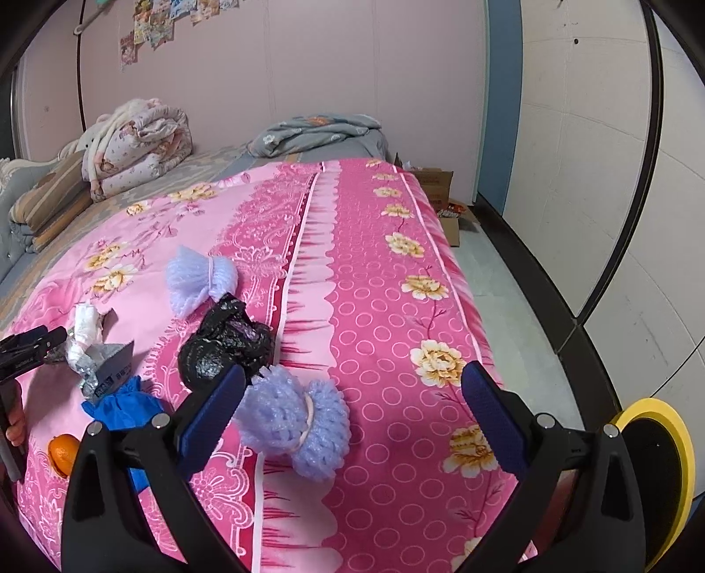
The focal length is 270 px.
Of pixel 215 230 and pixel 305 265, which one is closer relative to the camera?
pixel 305 265

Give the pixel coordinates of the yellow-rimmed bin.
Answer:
(661, 440)

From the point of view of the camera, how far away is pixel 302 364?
0.202 m

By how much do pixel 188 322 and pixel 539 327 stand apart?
1164 millimetres

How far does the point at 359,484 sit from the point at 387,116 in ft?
5.199

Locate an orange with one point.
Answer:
(63, 452)

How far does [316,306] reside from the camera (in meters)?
0.248

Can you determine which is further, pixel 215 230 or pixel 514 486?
pixel 215 230

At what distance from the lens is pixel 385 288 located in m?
0.266

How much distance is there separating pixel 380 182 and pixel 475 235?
46.17 inches

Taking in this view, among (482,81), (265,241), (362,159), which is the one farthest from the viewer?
(482,81)

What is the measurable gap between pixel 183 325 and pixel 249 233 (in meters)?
0.175

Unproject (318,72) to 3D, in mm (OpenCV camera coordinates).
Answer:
(-198, -1162, 1122)

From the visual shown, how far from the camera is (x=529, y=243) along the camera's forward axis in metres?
1.007

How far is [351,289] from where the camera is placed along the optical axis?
26.4cm

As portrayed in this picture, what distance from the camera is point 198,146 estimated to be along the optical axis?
1379 mm

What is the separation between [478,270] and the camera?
4.008 ft

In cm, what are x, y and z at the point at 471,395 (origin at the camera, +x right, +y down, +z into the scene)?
(4.7, 4.4, 9.7)

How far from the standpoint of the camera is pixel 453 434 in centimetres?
15.6
